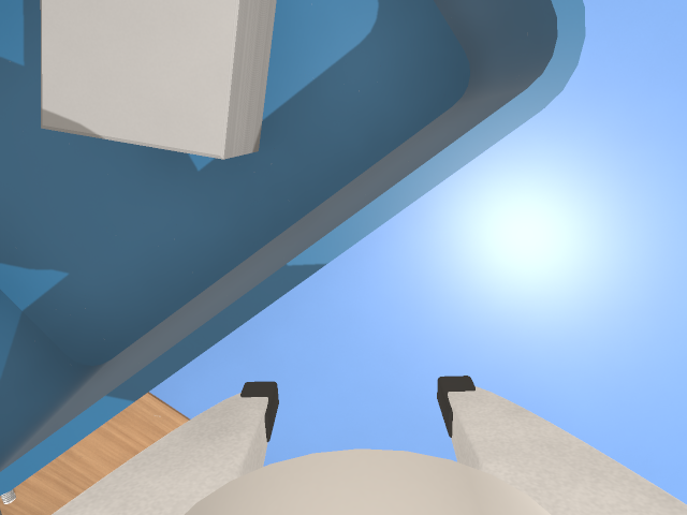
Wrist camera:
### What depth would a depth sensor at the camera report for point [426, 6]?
18.9 cm

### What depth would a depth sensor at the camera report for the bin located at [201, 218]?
21.1 cm

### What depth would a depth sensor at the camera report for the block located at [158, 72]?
13.2 cm

